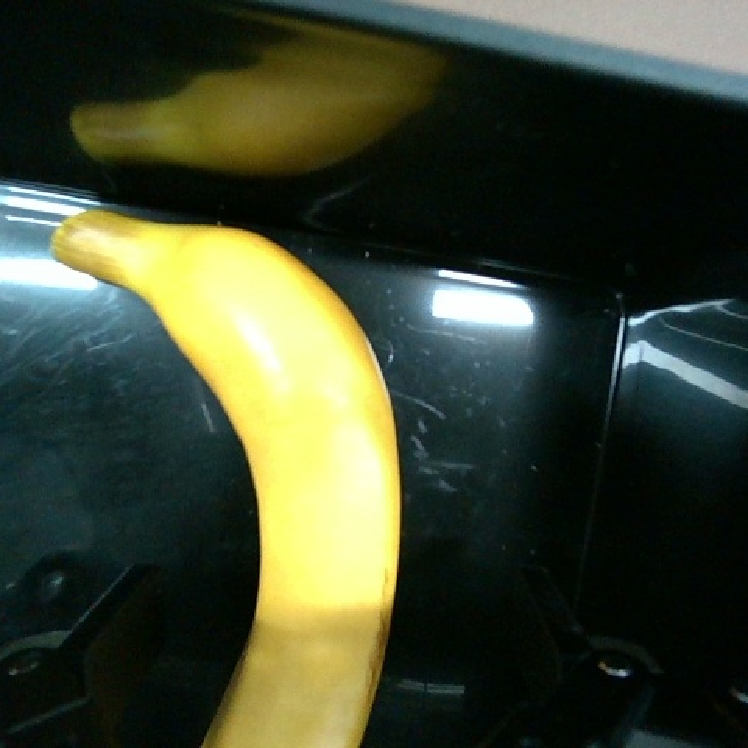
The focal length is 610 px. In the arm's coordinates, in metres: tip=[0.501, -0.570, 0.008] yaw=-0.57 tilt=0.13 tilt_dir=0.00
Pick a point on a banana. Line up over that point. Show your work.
Banana: at (281, 349)
Spot straight below the gripper: (339, 609)
Error right in the picture ≈ -0.013 m
Error up in the picture ≈ 0.070 m
Picture right, in the arm's axes = (cos(yaw), sin(yaw)) = (cos(-0.57), sin(-0.57)) = (0.842, -0.540)
Picture up, in the arm's axes = (-sin(yaw), cos(yaw)) = (0.540, 0.842)
Move = error right × picture right + error up × picture up = -0.013 × (0.842, -0.540) + 0.070 × (0.540, 0.842) = (0.027, 0.066) m
Target = tip + move = (0.501, -0.570) + (0.027, 0.066) = (0.528, -0.504) m
Length of the move = √(0.027² + 0.066²) = 0.071 m
Lined up to begin with (within 0.02 m)? 0.071 ≥ 0.02, so no
